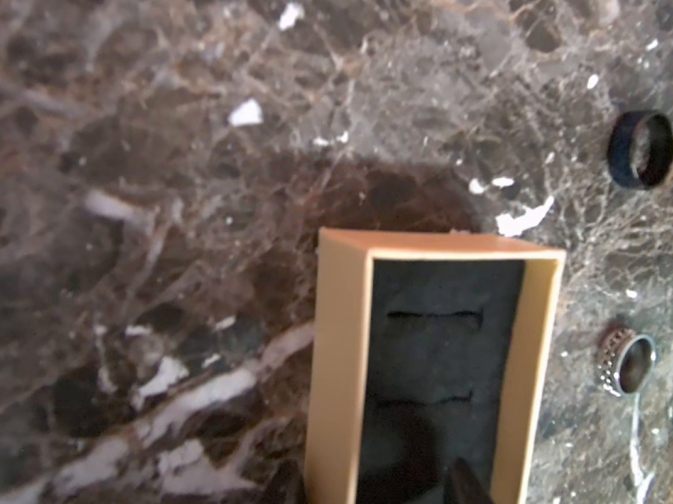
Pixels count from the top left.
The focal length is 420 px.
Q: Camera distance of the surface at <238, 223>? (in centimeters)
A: 8.7 centimeters
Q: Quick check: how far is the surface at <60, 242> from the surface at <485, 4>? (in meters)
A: 0.103 meters
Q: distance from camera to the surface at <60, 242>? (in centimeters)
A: 7.7 centimeters
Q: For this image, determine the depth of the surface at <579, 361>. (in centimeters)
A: 13.6 centimeters
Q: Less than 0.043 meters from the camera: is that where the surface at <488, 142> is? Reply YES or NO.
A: NO
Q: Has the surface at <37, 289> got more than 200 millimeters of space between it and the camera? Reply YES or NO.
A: NO
